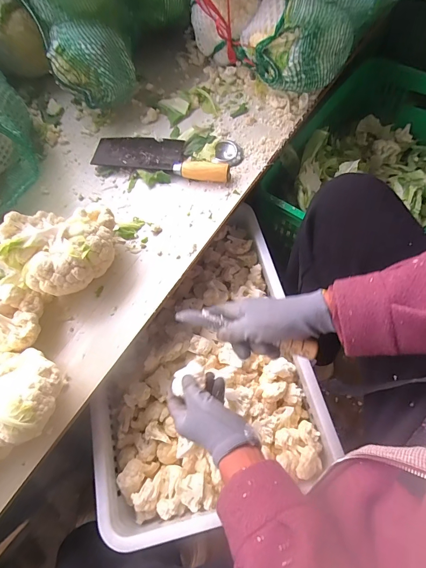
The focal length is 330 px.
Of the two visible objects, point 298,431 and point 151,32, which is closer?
point 298,431

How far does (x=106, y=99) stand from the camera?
646 millimetres

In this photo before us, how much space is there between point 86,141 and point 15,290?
0.37 meters

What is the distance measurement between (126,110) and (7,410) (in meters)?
0.62

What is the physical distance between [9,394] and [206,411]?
22.4cm

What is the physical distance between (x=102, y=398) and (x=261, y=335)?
338mm

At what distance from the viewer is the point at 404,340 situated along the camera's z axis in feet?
1.14

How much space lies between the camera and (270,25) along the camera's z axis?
567 millimetres

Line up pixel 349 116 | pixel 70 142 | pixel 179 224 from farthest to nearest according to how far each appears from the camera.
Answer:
pixel 349 116, pixel 70 142, pixel 179 224

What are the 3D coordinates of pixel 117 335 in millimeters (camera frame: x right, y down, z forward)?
(-142, 77, 492)

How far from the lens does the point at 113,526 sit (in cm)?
45.4

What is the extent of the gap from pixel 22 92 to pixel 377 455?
3.069 ft

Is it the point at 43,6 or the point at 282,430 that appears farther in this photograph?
the point at 43,6

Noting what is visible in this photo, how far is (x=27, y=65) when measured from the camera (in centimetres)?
71.8

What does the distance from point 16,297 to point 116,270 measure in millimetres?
147

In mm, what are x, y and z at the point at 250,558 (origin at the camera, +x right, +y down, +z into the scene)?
(33, 244, 294)

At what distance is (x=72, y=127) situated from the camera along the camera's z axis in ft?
2.30

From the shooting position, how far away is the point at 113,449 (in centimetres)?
53.8

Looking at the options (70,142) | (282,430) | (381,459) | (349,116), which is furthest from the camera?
(349,116)

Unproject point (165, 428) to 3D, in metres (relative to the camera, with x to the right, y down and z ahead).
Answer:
(-0.078, 0.241, 0.548)

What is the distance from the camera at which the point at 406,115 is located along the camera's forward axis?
882 millimetres

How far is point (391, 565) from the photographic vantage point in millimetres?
259

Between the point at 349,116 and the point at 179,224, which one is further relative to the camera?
the point at 349,116
